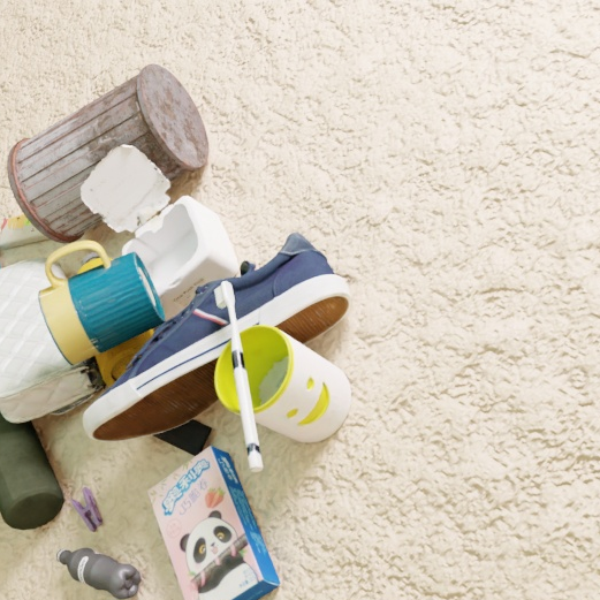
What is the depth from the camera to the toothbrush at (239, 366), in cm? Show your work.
Opposite edges: (222, 281), (255, 471)
Real span parallel to the image plane ≈ 16.7 cm
Apparent span = √((255 - 222)² + (471 - 281)²) = 193 px
Focal length ≈ 1060 px
Distance = focal length × real span / apparent span = 1060 × 16.7 / 193 = 91.7 cm
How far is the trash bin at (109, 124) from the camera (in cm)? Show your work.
Opposite edges: (19, 205), (195, 105)
Real span parallel to the image plane ≈ 23.0 cm
Apparent span = √((195 - 19)² + (205 - 105)²) = 202 px
Distance = focal length × real span / apparent span = 1060 × 23.0 / 202 = 120.7 cm
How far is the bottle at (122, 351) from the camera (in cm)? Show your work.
Opposite edges: (91, 259), (113, 383)
Real span parallel to the image plane ≈ 13.7 cm
Apparent span = √((113 - 91)² + (383 - 259)²) = 126 px
Distance = focal length × real span / apparent span = 1060 × 13.7 / 126 = 115.3 cm
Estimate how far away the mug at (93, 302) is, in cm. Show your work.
Opposite edges: (44, 318), (147, 269)
Real span parallel to the image plane ≈ 11.4 cm
Apparent span = √((147 - 44)² + (318 - 269)²) = 114 px
Distance = focal length × real span / apparent span = 1060 × 11.4 / 114 = 106.0 cm
